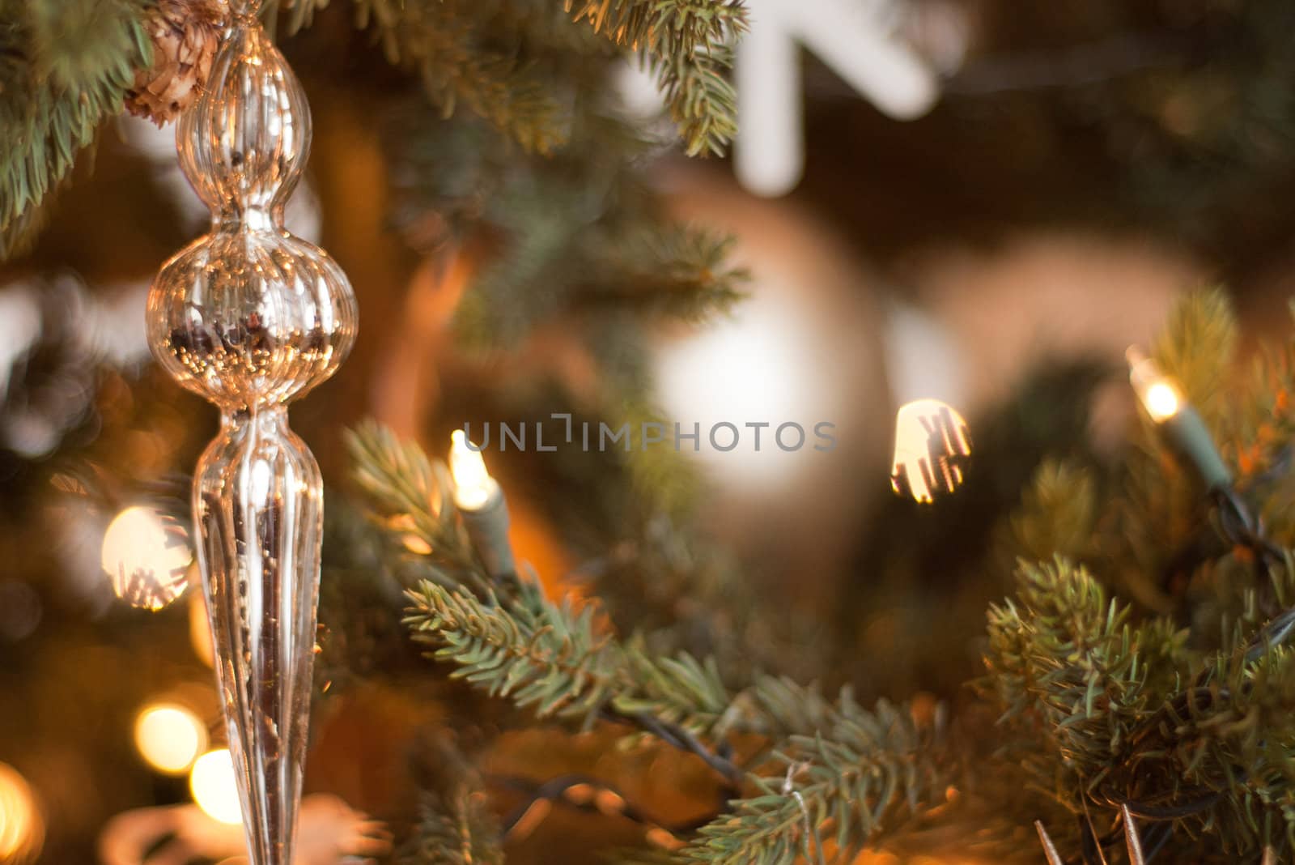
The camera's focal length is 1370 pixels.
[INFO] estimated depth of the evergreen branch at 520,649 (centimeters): 40.1
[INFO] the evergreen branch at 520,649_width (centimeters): 3.4
